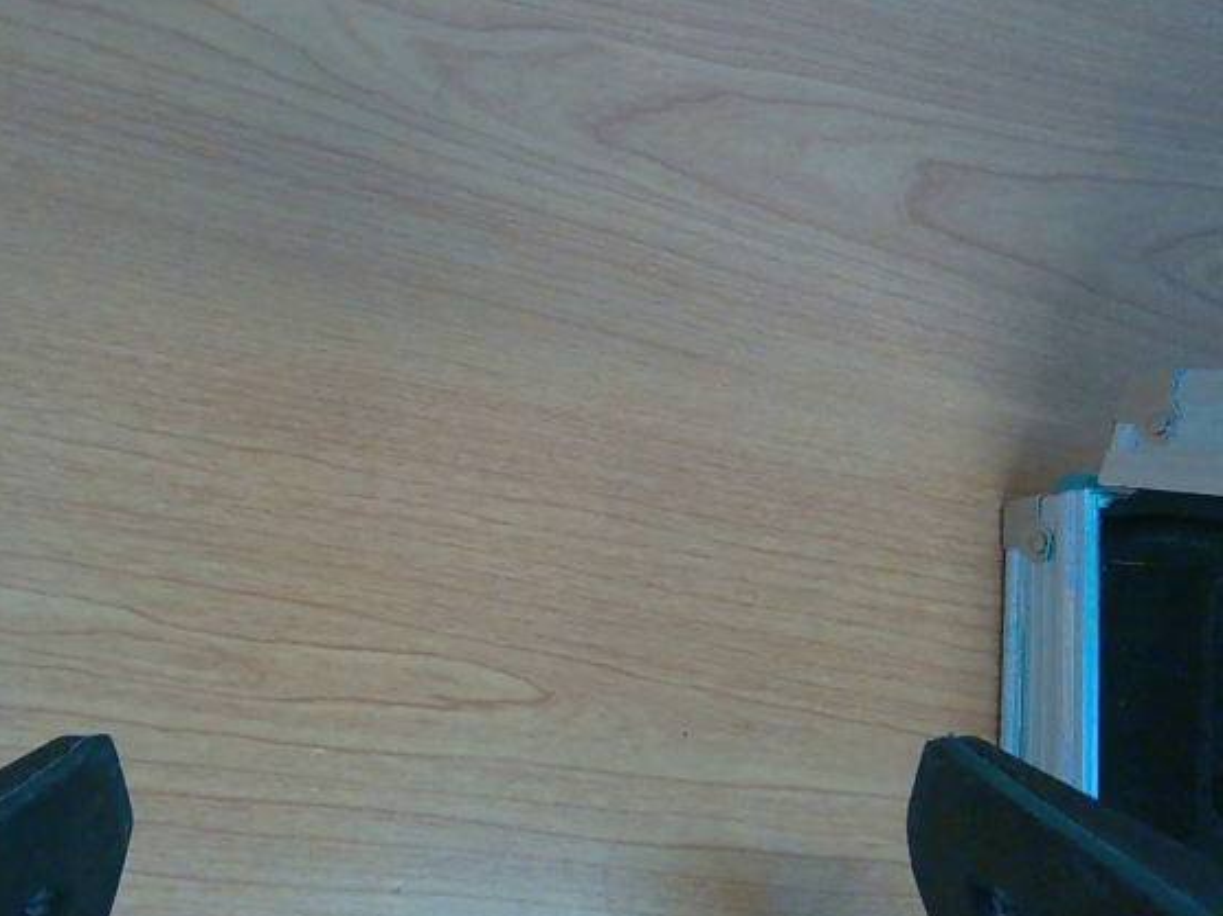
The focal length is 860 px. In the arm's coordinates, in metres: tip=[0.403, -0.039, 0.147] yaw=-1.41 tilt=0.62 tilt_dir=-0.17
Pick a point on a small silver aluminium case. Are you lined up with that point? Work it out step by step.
Small silver aluminium case: at (1167, 442)
Spot straight below the gripper: (404, 687)
Offset right in the picture ≈ 0.184 m
Offset up in the picture ≈ 0.061 m
Picture right, in the arm's axes = (cos(yaw), sin(yaw)) = (cos(-1.41), sin(-1.41)) = (0.160, -0.987)
Picture up, in the arm's axes = (-sin(yaw), cos(yaw)) = (0.987, 0.160)
Move = offset right * picture right + offset up * picture up = 0.184 * (0.160, -0.987) + 0.061 * (0.987, 0.160) = (0.090, -0.172) m
New position = tip + move = (0.403, -0.039) + (0.090, -0.172) = (0.493, -0.211) m
Length of the move = sqrt(0.090^2 + (-0.172)^2) = 0.194 m
Lined up (within 0.02 m)? 0.194 >= 0.02, so no
